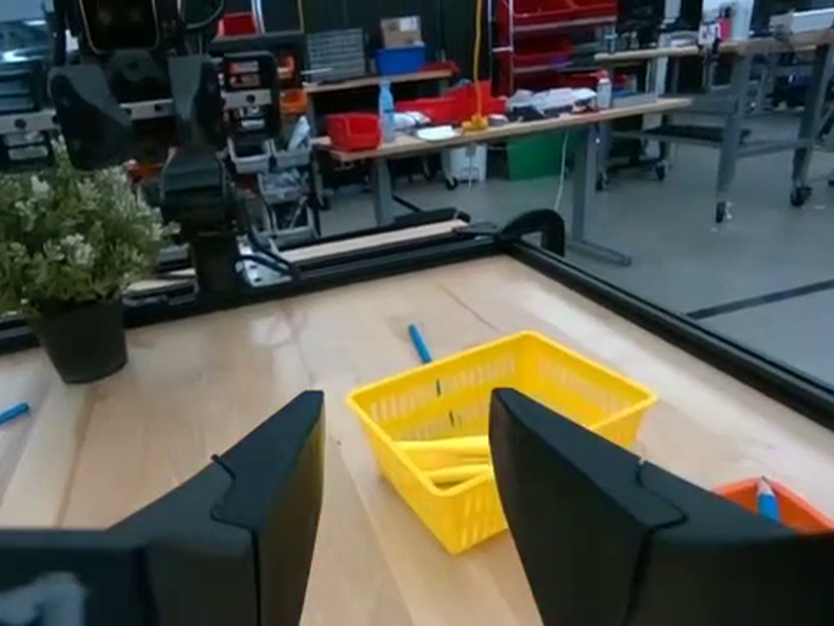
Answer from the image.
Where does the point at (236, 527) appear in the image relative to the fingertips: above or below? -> below
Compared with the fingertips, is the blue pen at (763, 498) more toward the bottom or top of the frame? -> bottom
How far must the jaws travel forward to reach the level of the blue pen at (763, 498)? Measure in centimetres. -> 10.4 cm
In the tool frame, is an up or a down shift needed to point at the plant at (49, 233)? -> down
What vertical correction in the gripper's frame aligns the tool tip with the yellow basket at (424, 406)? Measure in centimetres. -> 13.5 cm down
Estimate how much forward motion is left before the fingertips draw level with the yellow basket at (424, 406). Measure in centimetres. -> 23.8 cm
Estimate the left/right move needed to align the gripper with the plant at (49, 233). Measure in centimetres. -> 25.5 cm to the left
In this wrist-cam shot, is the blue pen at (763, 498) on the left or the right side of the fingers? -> right
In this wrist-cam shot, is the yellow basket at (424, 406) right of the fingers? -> yep
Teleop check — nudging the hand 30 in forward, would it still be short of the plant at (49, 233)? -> nope
